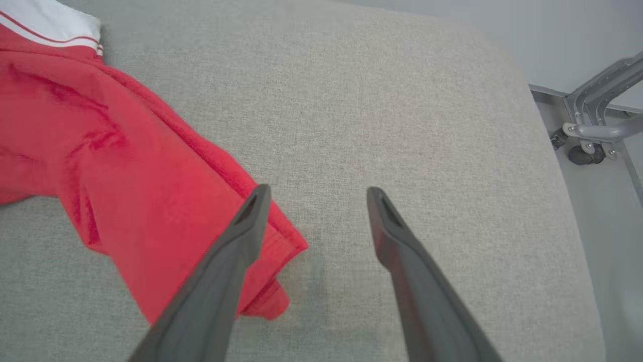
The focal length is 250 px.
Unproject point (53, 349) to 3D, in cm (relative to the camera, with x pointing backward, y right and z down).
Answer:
(-16.1, -19.2, 12.4)

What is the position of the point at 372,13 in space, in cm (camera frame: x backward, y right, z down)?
(-33.1, 7.2, -22.3)

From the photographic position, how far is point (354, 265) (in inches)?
7.96

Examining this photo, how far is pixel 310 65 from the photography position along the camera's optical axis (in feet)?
0.889

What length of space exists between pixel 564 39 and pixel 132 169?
0.925m

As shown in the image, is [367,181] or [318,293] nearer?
[318,293]

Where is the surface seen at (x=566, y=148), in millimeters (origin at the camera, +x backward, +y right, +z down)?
(-697, 730, -86)

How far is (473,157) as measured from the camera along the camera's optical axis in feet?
0.838

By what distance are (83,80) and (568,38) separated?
94.5cm

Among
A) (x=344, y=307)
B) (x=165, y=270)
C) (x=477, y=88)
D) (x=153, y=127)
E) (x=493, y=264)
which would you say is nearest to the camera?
(x=165, y=270)

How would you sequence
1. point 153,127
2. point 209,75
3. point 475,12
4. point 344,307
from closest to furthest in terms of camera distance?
point 153,127 → point 344,307 → point 209,75 → point 475,12

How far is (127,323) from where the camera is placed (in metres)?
0.172

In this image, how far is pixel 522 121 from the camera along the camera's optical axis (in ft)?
0.945

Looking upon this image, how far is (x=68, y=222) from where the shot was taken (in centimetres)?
18.5

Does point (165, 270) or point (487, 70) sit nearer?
point (165, 270)

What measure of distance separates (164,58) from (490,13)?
70.7 centimetres

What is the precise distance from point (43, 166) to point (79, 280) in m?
0.089

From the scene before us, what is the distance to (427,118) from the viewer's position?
0.867 feet

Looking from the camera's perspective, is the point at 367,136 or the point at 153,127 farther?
the point at 367,136

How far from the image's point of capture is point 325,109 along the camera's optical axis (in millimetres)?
249

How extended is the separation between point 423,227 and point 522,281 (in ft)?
0.346

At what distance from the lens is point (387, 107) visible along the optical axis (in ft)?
0.858

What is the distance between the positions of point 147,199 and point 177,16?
0.806ft
